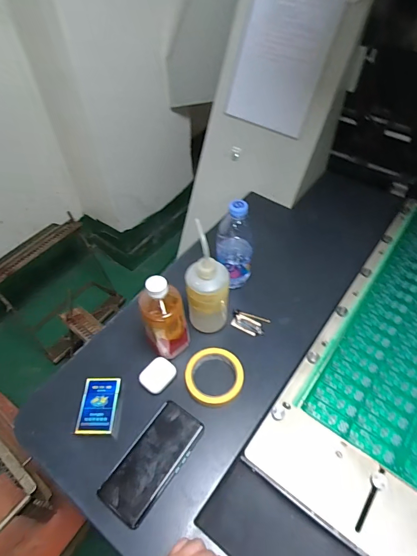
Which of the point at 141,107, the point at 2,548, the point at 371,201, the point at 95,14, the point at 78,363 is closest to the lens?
the point at 78,363

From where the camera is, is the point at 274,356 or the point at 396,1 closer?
the point at 274,356

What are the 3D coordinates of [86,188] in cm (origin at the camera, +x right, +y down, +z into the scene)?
(-51.8, -37.9, 152.1)

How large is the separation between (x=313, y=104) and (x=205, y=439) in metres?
0.726

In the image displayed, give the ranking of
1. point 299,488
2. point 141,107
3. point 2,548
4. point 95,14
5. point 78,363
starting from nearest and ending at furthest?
point 299,488 → point 78,363 → point 2,548 → point 95,14 → point 141,107

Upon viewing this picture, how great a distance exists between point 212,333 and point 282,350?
13.3 cm

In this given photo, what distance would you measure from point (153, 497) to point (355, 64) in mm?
901

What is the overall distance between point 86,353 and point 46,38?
1.060 metres

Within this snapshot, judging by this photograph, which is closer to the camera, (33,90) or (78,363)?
(78,363)

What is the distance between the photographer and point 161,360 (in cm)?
63.0

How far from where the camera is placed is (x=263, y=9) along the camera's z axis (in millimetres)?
810

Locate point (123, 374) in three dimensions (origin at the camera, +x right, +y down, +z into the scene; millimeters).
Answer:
(-150, 170, 630)

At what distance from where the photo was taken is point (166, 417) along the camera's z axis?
574 mm

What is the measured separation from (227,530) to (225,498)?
3.9cm

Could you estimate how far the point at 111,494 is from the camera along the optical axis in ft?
1.680

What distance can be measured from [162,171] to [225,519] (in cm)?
147.6

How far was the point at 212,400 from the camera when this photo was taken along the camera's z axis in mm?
592

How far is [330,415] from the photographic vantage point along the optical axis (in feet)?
1.877

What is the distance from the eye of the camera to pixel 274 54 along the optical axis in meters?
0.817

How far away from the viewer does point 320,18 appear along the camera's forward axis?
74.6 centimetres

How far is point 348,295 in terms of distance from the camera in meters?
0.721

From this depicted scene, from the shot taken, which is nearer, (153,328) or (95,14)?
(153,328)

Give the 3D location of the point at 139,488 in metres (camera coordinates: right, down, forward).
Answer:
(-0.099, 0.302, 0.514)
